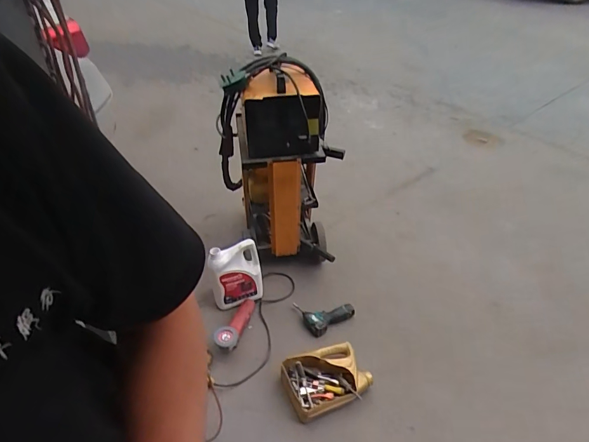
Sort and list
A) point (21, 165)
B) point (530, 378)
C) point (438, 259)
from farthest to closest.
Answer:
point (438, 259)
point (530, 378)
point (21, 165)

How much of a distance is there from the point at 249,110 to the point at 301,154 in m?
0.260

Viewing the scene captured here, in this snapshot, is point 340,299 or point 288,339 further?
point 340,299

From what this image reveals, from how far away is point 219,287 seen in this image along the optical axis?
1614mm

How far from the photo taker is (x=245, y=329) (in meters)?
1.618

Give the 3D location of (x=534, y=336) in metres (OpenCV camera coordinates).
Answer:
(0.977, 0.471, 1.620)

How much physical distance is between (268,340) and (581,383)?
117.0cm

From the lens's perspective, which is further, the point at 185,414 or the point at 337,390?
the point at 337,390

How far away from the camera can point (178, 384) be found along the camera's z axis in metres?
0.329

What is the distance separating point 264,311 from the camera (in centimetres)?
170.2

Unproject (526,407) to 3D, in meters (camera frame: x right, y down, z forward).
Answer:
(0.794, 0.637, 1.363)

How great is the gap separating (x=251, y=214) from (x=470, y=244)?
1093 millimetres

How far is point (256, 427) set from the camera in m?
1.340

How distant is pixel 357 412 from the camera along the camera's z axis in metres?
1.359

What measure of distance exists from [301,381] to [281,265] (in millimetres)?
576

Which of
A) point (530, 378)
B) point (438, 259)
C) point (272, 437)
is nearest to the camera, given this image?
point (272, 437)

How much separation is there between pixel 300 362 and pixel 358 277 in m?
0.589

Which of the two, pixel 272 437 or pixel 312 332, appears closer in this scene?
pixel 272 437

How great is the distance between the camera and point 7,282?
0.182m

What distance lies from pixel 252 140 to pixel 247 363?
2.825ft

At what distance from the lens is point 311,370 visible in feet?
4.692

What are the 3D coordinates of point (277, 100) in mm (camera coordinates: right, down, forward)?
(-58, -418, 1383)

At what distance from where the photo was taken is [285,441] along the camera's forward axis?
4.297 ft
